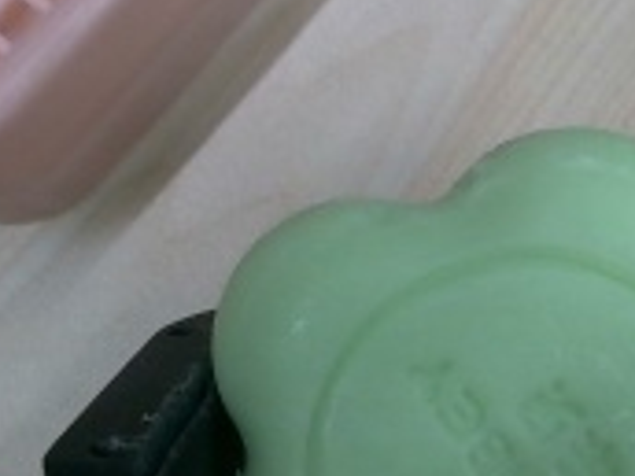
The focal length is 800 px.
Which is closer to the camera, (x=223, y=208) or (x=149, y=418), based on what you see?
(x=149, y=418)

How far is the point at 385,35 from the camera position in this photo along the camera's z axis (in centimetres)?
15.9

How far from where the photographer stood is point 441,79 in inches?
6.14

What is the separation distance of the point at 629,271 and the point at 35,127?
99 mm

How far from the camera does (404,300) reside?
0.07 metres

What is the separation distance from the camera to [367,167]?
0.15 meters

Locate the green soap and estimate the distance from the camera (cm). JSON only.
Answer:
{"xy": [518, 459], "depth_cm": 6.7}

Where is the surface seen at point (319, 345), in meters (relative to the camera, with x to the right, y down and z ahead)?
(0.000, 0.010, 0.072)

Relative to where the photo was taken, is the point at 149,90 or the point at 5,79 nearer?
the point at 5,79

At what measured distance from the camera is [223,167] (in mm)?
156

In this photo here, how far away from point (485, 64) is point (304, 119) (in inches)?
1.43

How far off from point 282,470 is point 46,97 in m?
0.08

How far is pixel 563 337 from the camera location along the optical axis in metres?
0.07

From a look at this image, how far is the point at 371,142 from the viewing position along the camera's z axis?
0.508 ft

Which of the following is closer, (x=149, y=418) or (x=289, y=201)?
(x=149, y=418)

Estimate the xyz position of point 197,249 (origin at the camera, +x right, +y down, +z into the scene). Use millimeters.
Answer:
(-21, 2, 154)

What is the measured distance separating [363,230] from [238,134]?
8.6 centimetres

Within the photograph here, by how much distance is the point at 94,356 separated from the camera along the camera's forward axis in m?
0.15
